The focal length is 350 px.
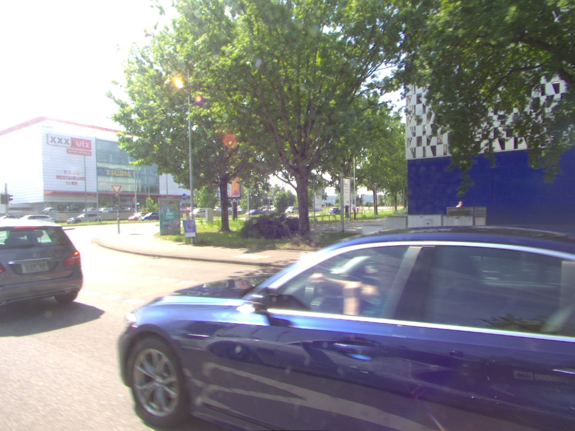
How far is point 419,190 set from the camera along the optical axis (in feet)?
86.4

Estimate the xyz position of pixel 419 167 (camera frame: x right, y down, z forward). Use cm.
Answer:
(985, -345, 2632)

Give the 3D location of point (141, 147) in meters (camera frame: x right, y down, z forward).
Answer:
(-9.34, -4.16, 22.66)

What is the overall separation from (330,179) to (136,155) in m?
25.2

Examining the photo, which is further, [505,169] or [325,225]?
[325,225]

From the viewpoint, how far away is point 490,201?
23.9m

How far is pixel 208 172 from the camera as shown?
2250 centimetres

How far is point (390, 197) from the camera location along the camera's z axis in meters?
79.4

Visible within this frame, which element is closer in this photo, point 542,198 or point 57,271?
point 57,271

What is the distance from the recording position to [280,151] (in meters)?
15.7

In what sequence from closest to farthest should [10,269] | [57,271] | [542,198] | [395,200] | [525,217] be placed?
[10,269], [57,271], [525,217], [542,198], [395,200]

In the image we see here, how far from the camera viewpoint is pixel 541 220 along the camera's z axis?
10.4m

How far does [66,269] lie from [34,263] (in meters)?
0.48

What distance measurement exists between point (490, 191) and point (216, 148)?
1840cm

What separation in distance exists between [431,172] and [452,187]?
1786 mm

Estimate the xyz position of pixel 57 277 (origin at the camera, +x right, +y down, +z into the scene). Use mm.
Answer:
(-3892, 1002, 5986)

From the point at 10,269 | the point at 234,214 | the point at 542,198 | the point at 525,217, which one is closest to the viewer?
the point at 10,269

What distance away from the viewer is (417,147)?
26331 millimetres

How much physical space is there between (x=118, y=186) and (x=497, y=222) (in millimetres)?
27189

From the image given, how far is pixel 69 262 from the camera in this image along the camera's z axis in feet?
20.3

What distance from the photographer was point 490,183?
23.8m

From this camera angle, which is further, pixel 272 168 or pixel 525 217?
pixel 272 168

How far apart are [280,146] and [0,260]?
11093mm
